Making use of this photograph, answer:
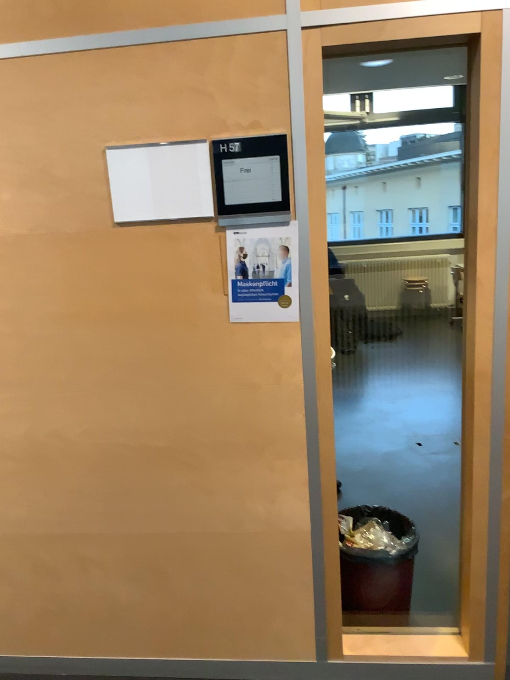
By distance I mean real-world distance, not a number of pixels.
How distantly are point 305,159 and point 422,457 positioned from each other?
251 cm

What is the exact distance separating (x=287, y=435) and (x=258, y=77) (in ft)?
3.45

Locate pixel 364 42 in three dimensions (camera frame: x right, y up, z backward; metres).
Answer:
(0.29, 0.78, -1.51)

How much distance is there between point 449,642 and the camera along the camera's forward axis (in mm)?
1930

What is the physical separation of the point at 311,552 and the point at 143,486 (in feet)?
1.94

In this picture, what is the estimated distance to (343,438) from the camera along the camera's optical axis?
3924 mm

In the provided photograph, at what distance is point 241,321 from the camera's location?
1703mm

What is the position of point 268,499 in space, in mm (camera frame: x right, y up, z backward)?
(47, -539, -1828)

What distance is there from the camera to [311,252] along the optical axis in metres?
1.64

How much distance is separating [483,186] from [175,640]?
1.78m

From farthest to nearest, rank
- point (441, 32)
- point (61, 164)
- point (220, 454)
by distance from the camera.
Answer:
point (220, 454), point (61, 164), point (441, 32)

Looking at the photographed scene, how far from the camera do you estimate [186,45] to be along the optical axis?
5.08ft

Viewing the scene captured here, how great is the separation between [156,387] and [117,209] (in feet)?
1.82

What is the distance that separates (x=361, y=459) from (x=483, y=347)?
208 cm

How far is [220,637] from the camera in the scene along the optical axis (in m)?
1.96

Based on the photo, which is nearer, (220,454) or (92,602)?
(220,454)

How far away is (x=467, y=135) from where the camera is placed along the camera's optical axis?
5.08ft

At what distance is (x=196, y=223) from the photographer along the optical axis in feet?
5.41

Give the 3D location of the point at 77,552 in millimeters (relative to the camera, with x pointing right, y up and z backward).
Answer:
(-605, -752, -1935)

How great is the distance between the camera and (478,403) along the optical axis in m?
1.68

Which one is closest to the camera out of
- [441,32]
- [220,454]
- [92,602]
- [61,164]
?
[441,32]

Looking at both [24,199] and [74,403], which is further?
[74,403]

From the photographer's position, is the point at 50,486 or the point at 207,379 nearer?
the point at 207,379
